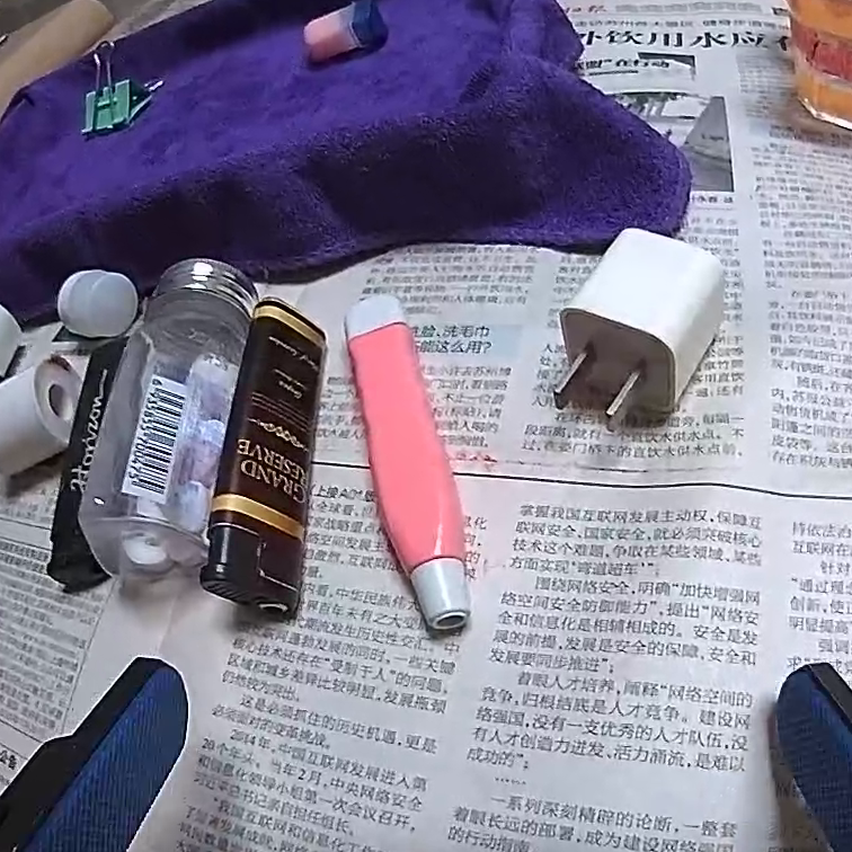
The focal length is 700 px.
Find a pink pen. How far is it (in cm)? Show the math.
Position in the image: (409, 463)
Edges: (372, 474), (447, 454)
Span in the image = sqrt((447 - 372)**2 + (474 - 454)**2) = 78 px
Real span ~ 1.6 cm
Distance = focal length * real span / span in the image = 700 * 1.6 / 78 = 14.4 cm
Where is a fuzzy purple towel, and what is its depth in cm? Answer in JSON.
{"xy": [272, 163], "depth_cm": 17.5}
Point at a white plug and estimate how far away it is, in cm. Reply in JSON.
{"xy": [640, 320], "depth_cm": 13.0}
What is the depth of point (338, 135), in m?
0.170
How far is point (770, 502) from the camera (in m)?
0.131
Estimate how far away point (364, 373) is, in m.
0.157
